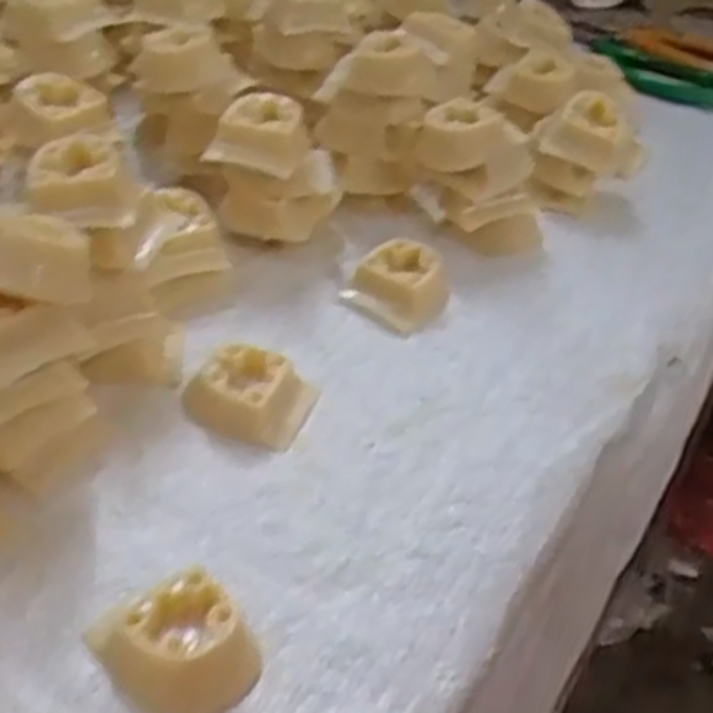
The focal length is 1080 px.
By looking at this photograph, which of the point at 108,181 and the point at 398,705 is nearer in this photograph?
the point at 398,705

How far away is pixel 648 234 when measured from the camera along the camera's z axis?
0.53m

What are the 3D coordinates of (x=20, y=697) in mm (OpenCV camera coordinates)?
(-92, 94, 308)

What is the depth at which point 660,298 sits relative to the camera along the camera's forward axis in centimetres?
48.6

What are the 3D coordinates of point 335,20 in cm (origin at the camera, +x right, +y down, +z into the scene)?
(-1.1, -16.9, 53.6)

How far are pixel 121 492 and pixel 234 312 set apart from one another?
10.6 cm

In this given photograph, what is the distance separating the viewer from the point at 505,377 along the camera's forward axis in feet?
1.42

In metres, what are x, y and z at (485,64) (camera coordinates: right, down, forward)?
(0.072, -0.162, 0.590)

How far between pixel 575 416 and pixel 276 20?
25.4 centimetres

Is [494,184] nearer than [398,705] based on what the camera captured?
No

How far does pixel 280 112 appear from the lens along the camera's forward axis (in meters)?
0.46

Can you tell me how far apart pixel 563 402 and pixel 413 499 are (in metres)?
0.09

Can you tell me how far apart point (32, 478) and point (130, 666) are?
3.45 inches

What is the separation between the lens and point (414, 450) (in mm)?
390

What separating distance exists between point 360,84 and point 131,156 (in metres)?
0.14

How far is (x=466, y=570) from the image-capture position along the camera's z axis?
35.2 centimetres

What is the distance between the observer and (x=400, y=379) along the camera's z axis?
16.67 inches

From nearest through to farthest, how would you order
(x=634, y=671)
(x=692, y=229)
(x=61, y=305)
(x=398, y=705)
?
(x=398, y=705)
(x=61, y=305)
(x=692, y=229)
(x=634, y=671)

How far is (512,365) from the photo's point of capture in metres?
0.44

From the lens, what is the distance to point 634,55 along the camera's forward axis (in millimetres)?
689

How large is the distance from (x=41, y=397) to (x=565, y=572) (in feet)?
0.62

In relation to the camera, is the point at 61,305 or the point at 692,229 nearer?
the point at 61,305

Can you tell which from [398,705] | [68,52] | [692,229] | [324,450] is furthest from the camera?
[692,229]
